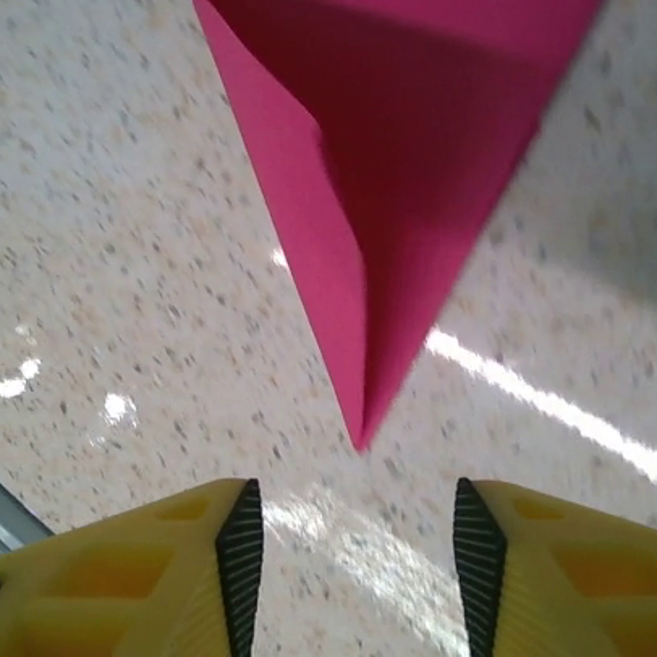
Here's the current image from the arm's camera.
up or down in the picture so the gripper points at the paper at pixel 397,25 Up
What is the remaining forward travel for the fingers to reach the paper at pixel 397,25? A rough figure will do. Spell it out. Three inches
